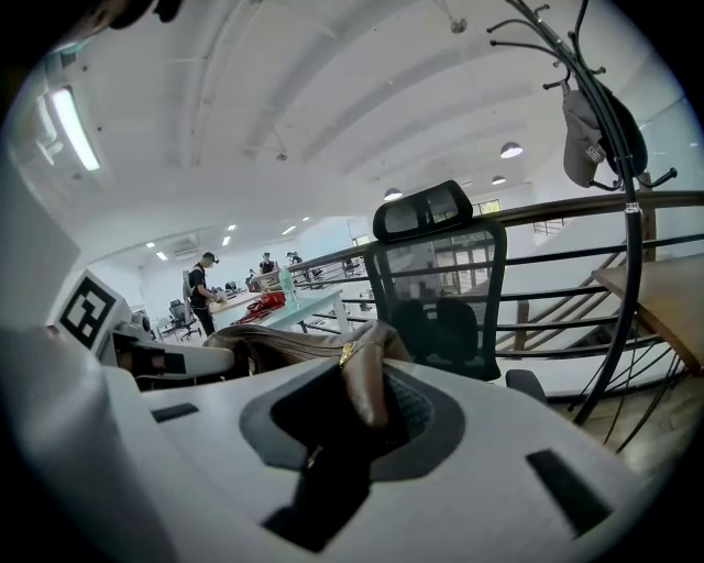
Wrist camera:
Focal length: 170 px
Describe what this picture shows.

A fisheye view from a gripper shows a bright white office with a mesh chair, a railing, a stand with hats on it, and people at tables in the background.

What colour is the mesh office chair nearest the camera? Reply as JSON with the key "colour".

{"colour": "black"}

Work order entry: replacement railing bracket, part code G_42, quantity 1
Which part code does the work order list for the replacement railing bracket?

The work order lists part code G_42.

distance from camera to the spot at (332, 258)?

1.30 metres.

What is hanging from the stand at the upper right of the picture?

Caps are hanging there.

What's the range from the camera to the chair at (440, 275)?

0.52 metres.

